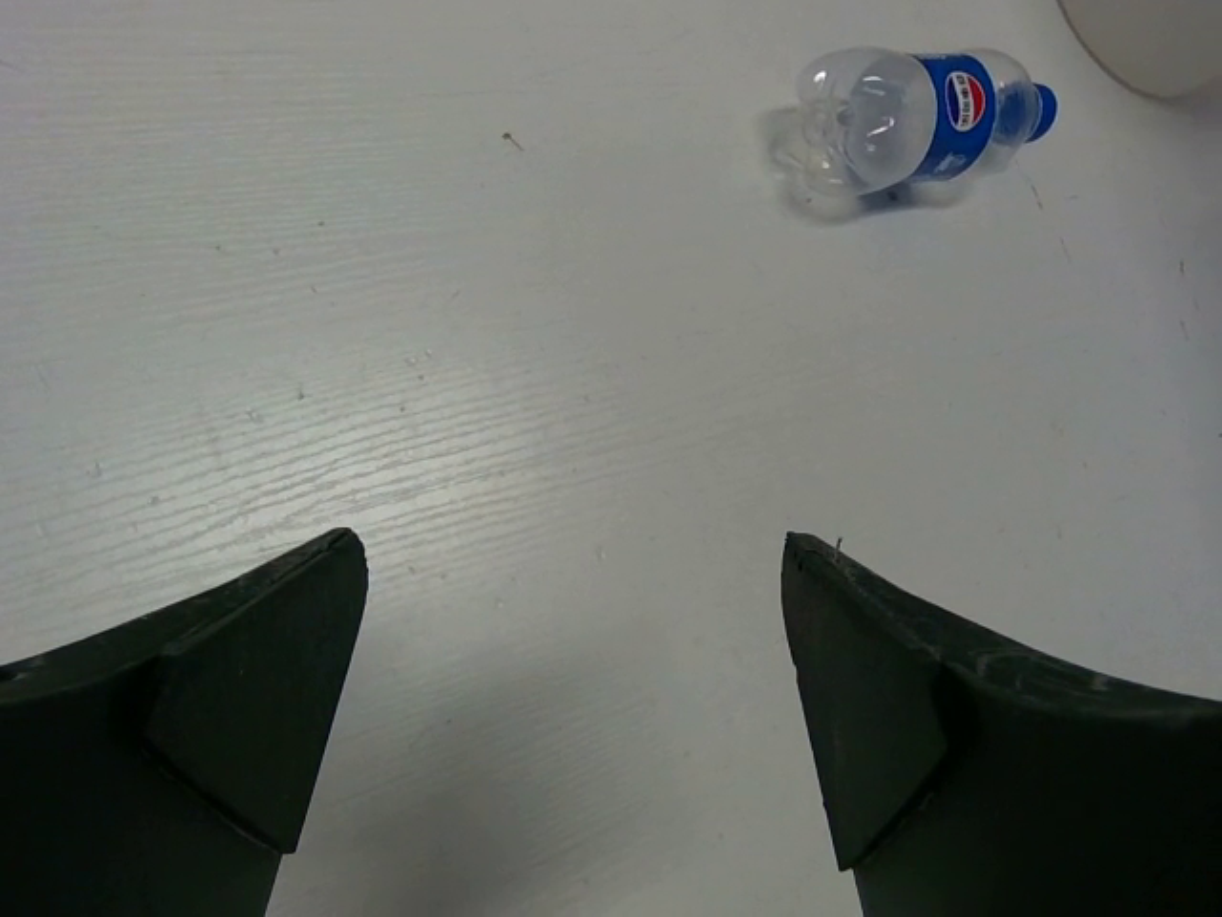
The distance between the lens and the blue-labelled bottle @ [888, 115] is 0.338 m.
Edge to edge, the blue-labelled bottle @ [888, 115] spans 0.054 m.
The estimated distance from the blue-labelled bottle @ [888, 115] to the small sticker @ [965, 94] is 0.038 m.
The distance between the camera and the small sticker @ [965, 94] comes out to 0.340 m.
